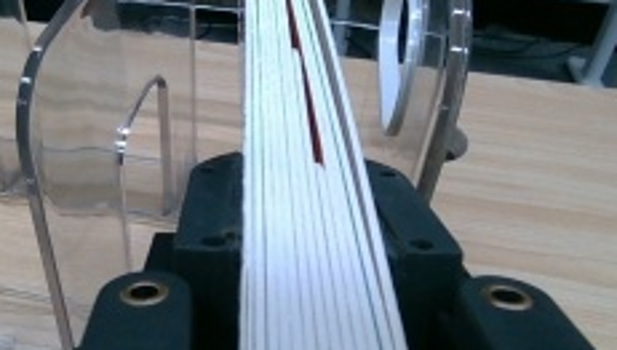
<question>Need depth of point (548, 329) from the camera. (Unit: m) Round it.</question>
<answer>~0.07 m</answer>
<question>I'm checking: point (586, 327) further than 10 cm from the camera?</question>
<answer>yes</answer>
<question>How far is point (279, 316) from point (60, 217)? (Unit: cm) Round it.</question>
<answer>~9 cm</answer>
